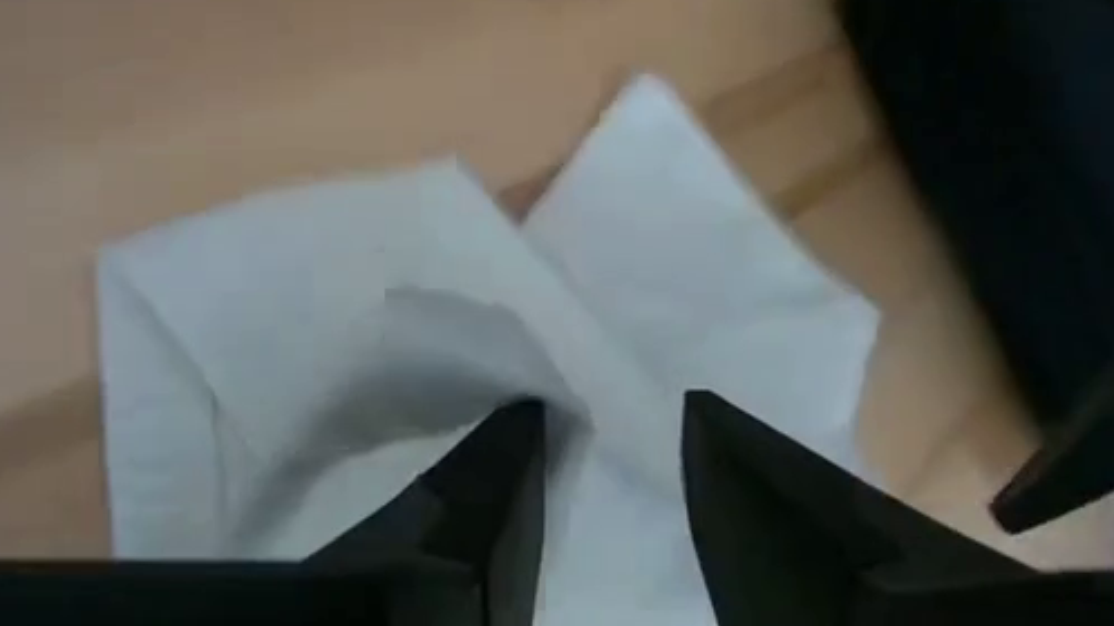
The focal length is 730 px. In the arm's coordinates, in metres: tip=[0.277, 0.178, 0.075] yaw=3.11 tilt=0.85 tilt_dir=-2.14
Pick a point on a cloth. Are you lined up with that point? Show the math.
Cloth: pixel (329, 367)
Spot straight below the gripper: (406, 483)
Offset right in the picture ≈ -0.022 m
Offset up in the picture ≈ 0.026 m
Picture right, in the arm's axes = (cos(yaw), sin(yaw)) = (cos(3.11), sin(3.11)) = (-1.000, 0.032)
Picture up, in the arm's axes = (-sin(yaw), cos(yaw)) = (-0.032, -1.000)
Move = offset right × picture right + offset up × picture up = -0.022 × (-1.000, 0.032) + 0.026 × (-0.032, -1.000) = (0.021, -0.027) m
Goal = tip + move = (0.277, 0.178) + (0.021, -0.027) = (0.298, 0.151) m
Distance to move = √(0.021² + (-0.027)²) = 0.034 m
Lined up (within 0.02 m)? 0.034 ≥ 0.02, so no
